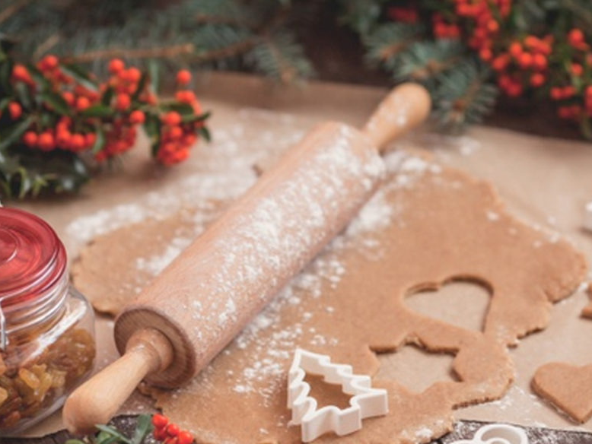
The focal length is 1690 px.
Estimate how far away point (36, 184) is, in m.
1.089
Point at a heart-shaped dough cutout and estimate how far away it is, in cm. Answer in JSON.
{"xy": [579, 387], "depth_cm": 98.2}
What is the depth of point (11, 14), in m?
1.229
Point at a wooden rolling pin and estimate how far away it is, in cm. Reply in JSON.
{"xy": [244, 258], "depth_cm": 99.8}
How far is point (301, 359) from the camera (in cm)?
98.0
